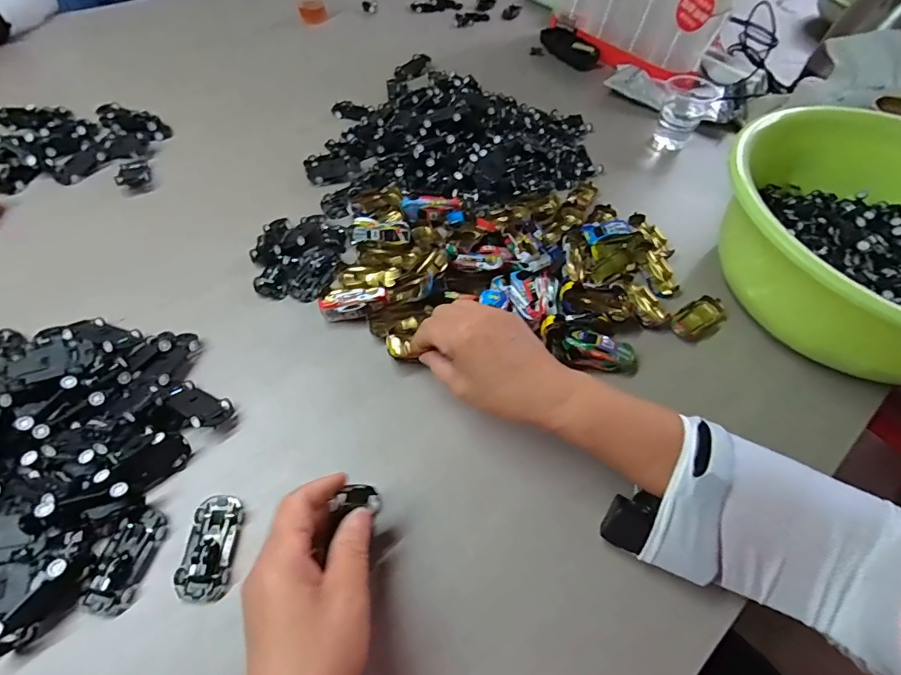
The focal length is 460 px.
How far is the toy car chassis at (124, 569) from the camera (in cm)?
30.4
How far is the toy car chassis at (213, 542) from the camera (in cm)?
31.1
